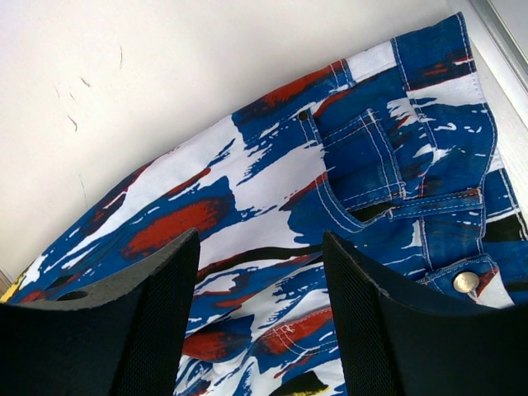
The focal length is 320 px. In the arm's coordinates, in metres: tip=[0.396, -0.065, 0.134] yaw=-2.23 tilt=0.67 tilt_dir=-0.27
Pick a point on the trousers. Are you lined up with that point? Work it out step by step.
Trousers: at (371, 157)
Going straight down, the gripper lands at: (290, 199)
Error right in the image ~ 0.048 m
Error up in the image ~ 0.028 m
Image right, in the arm's axes = (cos(yaw), sin(yaw)) = (cos(-2.23), sin(-2.23)) = (-0.612, -0.790)
Image up, in the arm's axes = (-sin(yaw), cos(yaw)) = (0.790, -0.612)
Move = error right * image right + error up * image up = 0.048 * (-0.612, -0.790) + 0.028 * (0.790, -0.612) = (-0.007, -0.055) m
Target = tip + move = (0.396, -0.065) + (-0.007, -0.055) = (0.389, -0.120) m
Distance to move = sqrt((-0.007)**2 + (-0.055)**2) = 0.055 m
Lined up (within 0.02 m)? 0.055 >= 0.02, so no
